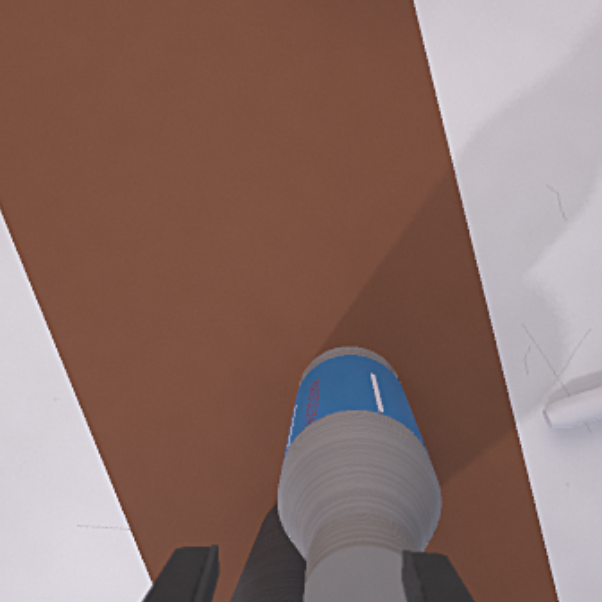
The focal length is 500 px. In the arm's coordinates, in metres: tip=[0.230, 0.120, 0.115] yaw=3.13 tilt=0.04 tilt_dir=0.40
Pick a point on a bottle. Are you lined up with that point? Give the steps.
Bottle: pixel (357, 498)
Where the gripper would land: (326, 323)
Offset right in the picture ≈ 0.010 m
Offset up in the picture ≈ -0.023 m
Picture right, in the arm's axes = (cos(yaw), sin(yaw)) = (cos(3.13), sin(3.13)) = (-1.000, 0.012)
Picture up, in the arm's axes = (-sin(yaw), cos(yaw)) = (-0.012, -1.000)
Move = offset right * picture right + offset up * picture up = 0.010 * (-1.000, 0.012) + (-0.023) * (-0.012, -1.000) = (-0.010, 0.023) m
New position = tip + move = (0.230, 0.120) + (-0.010, 0.023) = (0.220, 0.143) m
Length of the move = sqrt((-0.010)^2 + 0.023^2) = 0.025 m
Lined up (within 0.02 m)? 0.025 >= 0.02, so no
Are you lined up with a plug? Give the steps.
Plug: pixel (599, 404)
Where the gripper would land: (326, 323)
Offset right in the picture ≈ 0.126 m
Offset up in the picture ≈ -0.033 m
Picture right, in the arm's axes = (cos(yaw), sin(yaw)) = (cos(3.13), sin(3.13)) = (-1.000, 0.012)
Picture up, in the arm's axes = (-sin(yaw), cos(yaw)) = (-0.012, -1.000)
Move = offset right * picture right + offset up * picture up = 0.126 * (-1.000, 0.012) + (-0.033) * (-0.012, -1.000) = (-0.126, 0.035) m
New position = tip + move = (0.230, 0.120) + (-0.126, 0.035) = (0.104, 0.155) m
Length of the move = sqrt((-0.126)^2 + 0.035^2) = 0.131 m
Lined up (within 0.02 m)? 0.131 >= 0.02, so no
